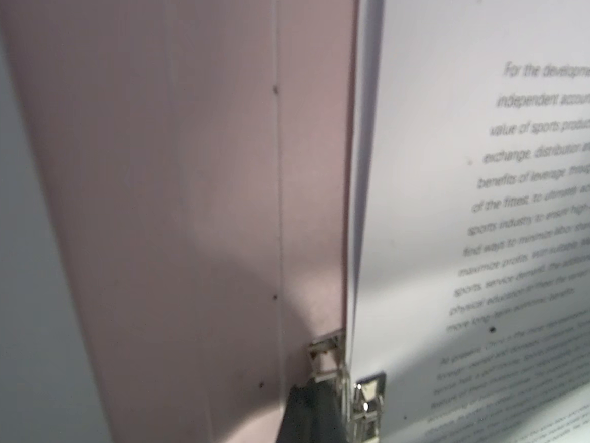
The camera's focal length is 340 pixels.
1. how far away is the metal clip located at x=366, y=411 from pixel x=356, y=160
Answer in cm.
7.5
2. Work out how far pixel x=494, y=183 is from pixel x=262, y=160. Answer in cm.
6.1
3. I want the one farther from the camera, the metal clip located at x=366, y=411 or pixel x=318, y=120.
metal clip located at x=366, y=411
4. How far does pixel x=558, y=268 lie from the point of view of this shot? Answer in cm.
10.8
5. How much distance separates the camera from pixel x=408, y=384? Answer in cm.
10.7
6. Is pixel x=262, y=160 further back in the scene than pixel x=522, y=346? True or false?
false
